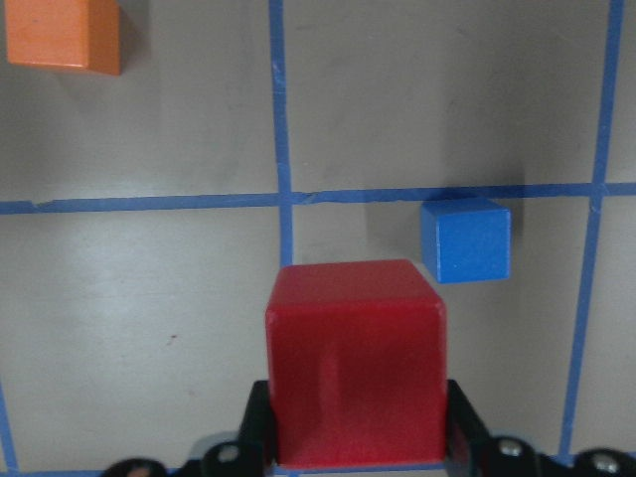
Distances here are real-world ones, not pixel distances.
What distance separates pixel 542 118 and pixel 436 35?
9.8 cm

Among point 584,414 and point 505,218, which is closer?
point 505,218

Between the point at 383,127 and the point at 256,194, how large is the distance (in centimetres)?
10.5

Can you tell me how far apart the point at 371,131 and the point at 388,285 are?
0.718 ft

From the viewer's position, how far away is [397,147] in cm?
34.0

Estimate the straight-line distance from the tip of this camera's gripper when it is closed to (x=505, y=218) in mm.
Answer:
194

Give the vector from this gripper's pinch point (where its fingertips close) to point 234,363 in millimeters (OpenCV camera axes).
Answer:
(-82, 45, 220)

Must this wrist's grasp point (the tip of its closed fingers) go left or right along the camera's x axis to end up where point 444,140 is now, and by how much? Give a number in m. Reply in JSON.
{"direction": "right", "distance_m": 0.080}

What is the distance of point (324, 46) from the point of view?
32.3 cm

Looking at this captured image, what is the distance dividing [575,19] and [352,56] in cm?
15.8

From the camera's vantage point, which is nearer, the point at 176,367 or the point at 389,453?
the point at 389,453

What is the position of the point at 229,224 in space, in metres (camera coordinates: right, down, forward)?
(-0.069, -0.011, 0.352)

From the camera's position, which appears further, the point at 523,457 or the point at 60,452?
the point at 60,452

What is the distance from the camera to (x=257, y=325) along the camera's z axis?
0.372 metres

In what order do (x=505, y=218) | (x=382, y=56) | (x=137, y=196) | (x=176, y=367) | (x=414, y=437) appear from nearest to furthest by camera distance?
1. (x=414, y=437)
2. (x=505, y=218)
3. (x=382, y=56)
4. (x=137, y=196)
5. (x=176, y=367)

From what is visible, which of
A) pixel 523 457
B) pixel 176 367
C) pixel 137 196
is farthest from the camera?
pixel 176 367

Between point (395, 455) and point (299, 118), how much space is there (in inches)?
10.03

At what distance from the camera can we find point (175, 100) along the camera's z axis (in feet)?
1.085

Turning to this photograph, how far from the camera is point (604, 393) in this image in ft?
1.284

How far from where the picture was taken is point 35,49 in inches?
10.85

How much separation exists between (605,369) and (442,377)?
337 millimetres

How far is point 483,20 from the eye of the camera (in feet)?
1.052

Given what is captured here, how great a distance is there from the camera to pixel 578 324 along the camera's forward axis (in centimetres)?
37.6

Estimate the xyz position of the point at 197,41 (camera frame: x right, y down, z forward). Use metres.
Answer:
(-0.085, -0.137, 0.322)

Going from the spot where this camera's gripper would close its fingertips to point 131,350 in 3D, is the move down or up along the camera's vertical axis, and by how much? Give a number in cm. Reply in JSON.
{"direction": "down", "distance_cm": 3.3}

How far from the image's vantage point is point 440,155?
0.342m

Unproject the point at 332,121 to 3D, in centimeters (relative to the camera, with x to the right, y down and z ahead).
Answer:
(0.9, -8.5, 33.6)
